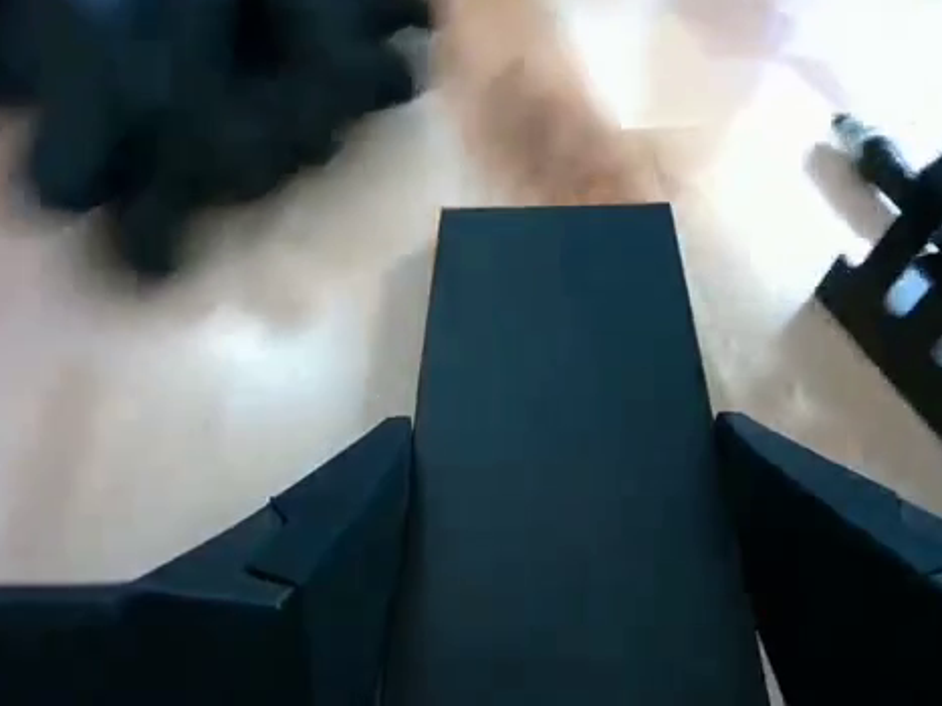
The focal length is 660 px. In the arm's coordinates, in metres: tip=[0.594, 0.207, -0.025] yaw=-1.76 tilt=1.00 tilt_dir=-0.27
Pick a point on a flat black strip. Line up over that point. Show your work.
Flat black strip: pixel (557, 444)
Spot straight below the gripper: (586, 455)
Error right in the picture ~ -0.007 m
Error up in the picture ~ -0.006 m
Picture right, in the arm's axes = (cos(yaw), sin(yaw)) = (cos(-1.76), sin(-1.76)) = (-0.188, -0.982)
Picture up, in the arm's axes = (-sin(yaw), cos(yaw)) = (0.982, -0.188)
Move = error right * picture right + error up * picture up = -0.007 * (-0.188, -0.982) + (-0.006) * (0.982, -0.188) = (-0.005, 0.008) m
New position = tip + move = (0.594, 0.207) + (-0.005, 0.008) = (0.589, 0.215) m
Length of the move = sqrt((-0.005)**2 + 0.008**2) = 0.009 m
Lined up to begin with (within 0.02 m)? 0.009 < 0.02, so yes
